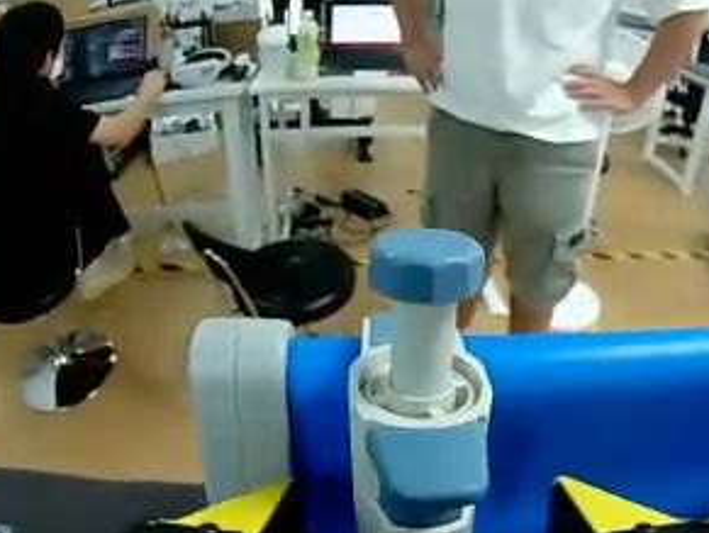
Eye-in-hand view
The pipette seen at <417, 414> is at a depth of 8.6 centimetres.
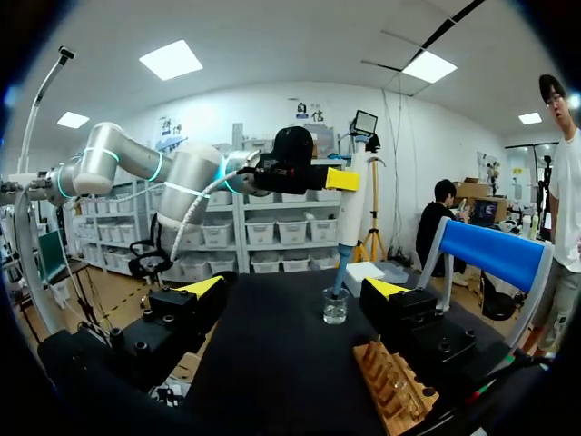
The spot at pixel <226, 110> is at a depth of 221.2 centimetres.
